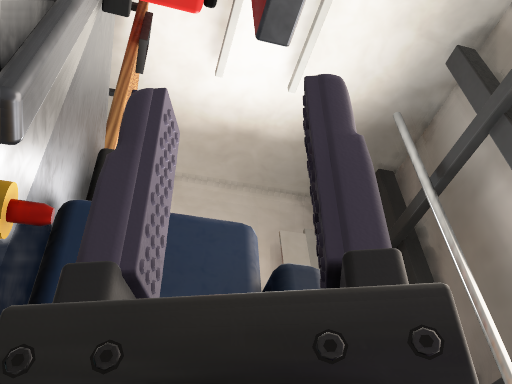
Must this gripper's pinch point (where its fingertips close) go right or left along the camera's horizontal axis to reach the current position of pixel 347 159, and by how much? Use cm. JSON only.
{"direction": "right", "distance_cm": 2.4}

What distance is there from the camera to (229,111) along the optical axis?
548.7 cm

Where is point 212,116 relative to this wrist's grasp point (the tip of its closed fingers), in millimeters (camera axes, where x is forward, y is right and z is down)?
(5397, -502, -856)

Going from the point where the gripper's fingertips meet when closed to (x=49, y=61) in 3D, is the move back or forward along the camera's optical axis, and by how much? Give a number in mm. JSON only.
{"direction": "forward", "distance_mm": 369}

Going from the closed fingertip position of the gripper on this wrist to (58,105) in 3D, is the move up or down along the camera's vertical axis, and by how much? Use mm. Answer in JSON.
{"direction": "up", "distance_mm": 111}

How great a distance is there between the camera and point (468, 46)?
5053mm

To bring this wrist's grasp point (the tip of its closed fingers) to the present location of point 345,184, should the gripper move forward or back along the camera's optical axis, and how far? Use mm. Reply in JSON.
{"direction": "back", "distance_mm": 33}

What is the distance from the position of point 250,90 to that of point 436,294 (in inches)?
210.80

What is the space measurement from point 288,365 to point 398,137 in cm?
615.3

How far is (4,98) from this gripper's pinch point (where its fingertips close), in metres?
0.355

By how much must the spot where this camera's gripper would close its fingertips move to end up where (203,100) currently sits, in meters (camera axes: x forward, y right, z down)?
(5.230, -0.589, -1.011)

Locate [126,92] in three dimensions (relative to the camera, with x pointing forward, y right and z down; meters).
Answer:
(3.087, -0.843, -0.648)

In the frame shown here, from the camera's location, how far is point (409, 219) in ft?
16.654

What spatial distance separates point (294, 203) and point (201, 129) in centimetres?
167.4

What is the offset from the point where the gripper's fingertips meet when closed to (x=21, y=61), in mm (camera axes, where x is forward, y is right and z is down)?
(322, -218, -100)

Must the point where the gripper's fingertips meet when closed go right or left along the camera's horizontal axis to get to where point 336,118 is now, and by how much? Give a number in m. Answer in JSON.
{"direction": "right", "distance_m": 0.023}

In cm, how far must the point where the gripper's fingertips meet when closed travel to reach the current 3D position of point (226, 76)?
518.2

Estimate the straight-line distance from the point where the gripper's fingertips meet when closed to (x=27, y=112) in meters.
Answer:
0.380

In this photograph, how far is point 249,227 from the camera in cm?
122.0

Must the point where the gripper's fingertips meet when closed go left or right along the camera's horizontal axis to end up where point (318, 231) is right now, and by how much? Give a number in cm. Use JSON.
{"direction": "right", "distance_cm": 1.7}
